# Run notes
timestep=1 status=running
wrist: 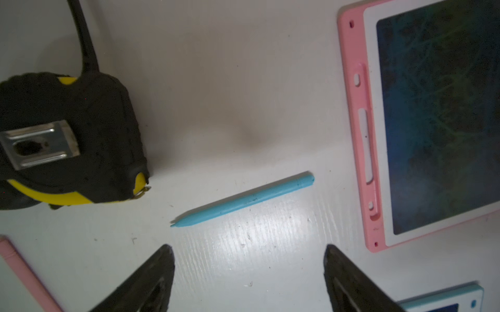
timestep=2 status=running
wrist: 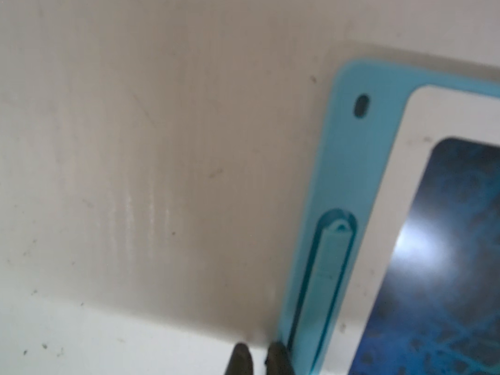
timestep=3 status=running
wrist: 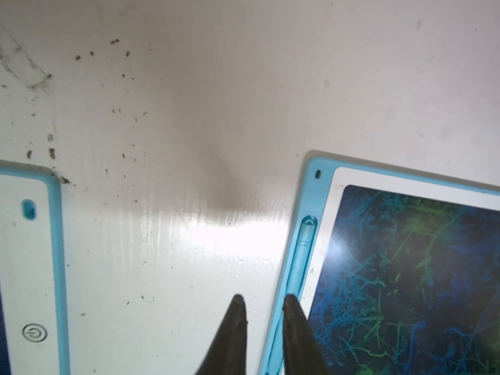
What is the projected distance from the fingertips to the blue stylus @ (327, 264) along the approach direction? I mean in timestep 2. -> Moving straight along its axis, the tool tip reaches the level of the blue stylus @ (327, 264) after 0.2 inches.
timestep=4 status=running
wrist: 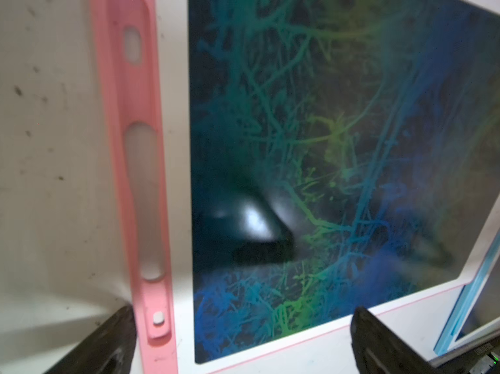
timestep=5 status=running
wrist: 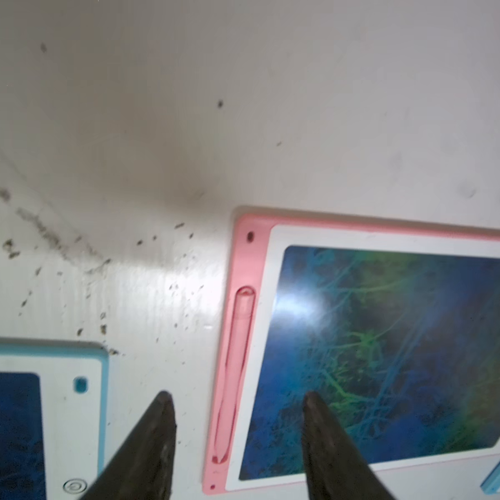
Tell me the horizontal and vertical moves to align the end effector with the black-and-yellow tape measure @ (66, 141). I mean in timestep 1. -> To center the black-and-yellow tape measure @ (66, 141) on the tool axis, the gripper moves 3.8 inches left and 2.1 inches up.
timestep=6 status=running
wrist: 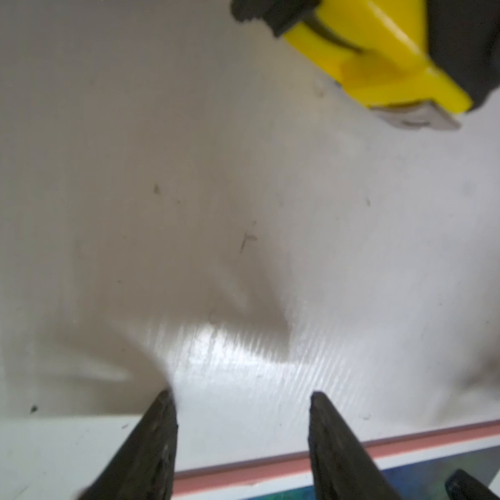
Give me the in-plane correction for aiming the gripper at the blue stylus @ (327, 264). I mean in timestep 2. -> The lateral and vertical move bringing the gripper in line with the blue stylus @ (327, 264) is 0.7 inches right and 1.2 inches up.
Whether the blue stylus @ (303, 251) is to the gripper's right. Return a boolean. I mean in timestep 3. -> true
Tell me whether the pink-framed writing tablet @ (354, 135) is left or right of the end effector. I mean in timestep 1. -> Aligning the TCP with the pink-framed writing tablet @ (354, 135) requires a shift to the right.
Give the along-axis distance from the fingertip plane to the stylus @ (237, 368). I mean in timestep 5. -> The along-axis distance from the fingertips to the stylus @ (237, 368) works out to 2.0 inches.
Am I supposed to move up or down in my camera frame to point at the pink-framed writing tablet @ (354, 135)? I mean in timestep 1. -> Aiming the end effector at the pink-framed writing tablet @ (354, 135) requires, in the camera image, a move up.
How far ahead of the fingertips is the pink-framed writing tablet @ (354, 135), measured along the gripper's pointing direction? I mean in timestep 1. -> The along-axis distance from the fingertips to the pink-framed writing tablet @ (354, 135) works out to 2.8 inches.
